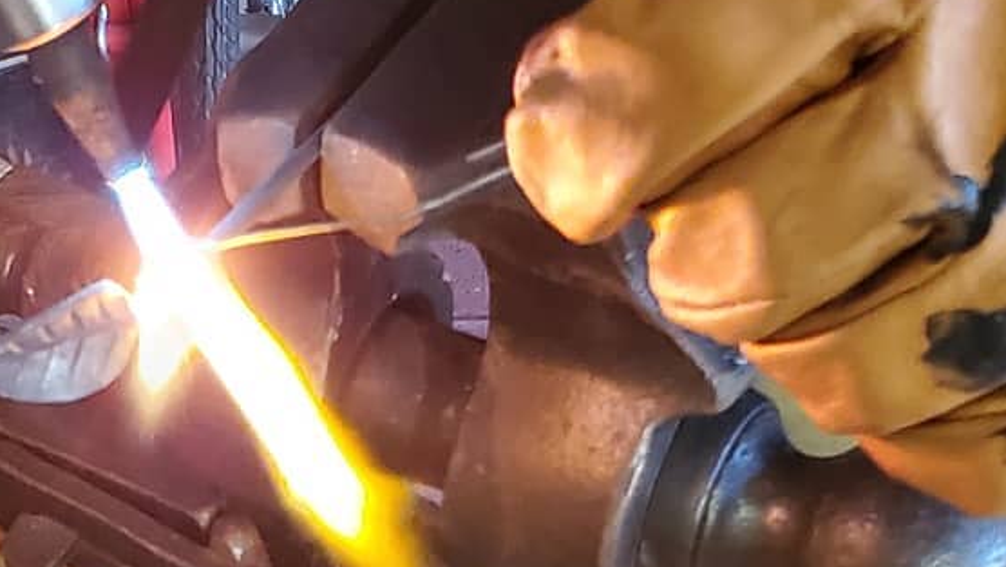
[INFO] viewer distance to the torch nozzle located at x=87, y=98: 39.8 inches
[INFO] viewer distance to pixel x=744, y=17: 36.4 inches
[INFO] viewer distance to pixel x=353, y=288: 40.8 inches
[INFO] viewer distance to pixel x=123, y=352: 42.5 inches
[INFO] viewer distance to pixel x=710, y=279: 37.2 inches
